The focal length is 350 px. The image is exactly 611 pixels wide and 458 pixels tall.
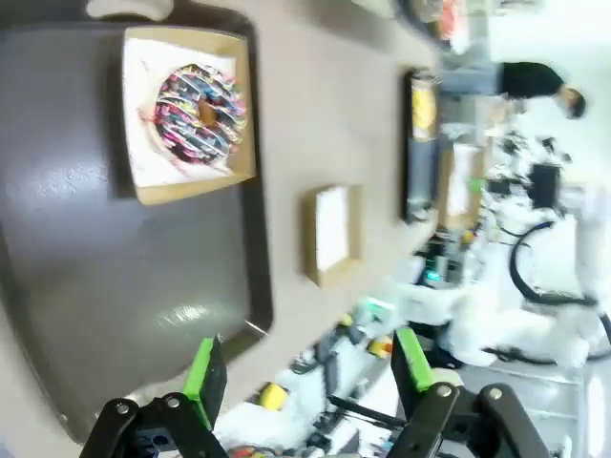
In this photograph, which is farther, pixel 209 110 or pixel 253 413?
pixel 253 413

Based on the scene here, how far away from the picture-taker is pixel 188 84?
0.26 meters

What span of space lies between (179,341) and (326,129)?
1.173 ft

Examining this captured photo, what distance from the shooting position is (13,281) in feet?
0.65

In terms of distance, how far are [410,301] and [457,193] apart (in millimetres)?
557

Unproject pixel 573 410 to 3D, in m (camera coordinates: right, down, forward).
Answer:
(3.266, 2.149, 2.867)

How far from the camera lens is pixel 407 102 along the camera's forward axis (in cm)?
73.2

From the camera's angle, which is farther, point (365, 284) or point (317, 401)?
point (317, 401)

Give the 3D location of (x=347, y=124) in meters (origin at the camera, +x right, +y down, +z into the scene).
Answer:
(0.072, -0.183, 0.553)

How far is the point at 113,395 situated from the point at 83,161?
0.22 meters

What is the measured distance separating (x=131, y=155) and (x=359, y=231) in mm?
430

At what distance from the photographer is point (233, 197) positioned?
0.38 meters

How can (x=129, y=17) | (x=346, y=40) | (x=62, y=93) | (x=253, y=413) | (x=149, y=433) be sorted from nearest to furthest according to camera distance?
1. (x=149, y=433)
2. (x=62, y=93)
3. (x=129, y=17)
4. (x=346, y=40)
5. (x=253, y=413)

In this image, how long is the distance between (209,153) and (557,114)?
4534 mm

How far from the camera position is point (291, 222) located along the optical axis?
475 millimetres

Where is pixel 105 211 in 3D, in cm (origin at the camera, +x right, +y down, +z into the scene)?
(-17.0, -1.9, 26.1)

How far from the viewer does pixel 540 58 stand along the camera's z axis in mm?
2971

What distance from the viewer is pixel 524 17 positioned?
282.3 cm

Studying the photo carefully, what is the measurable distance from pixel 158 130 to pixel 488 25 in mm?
4119

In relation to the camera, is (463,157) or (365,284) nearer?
(463,157)

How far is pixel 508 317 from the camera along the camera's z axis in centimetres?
79.1

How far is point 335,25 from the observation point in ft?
1.58

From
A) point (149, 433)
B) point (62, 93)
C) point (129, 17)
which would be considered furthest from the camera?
point (129, 17)
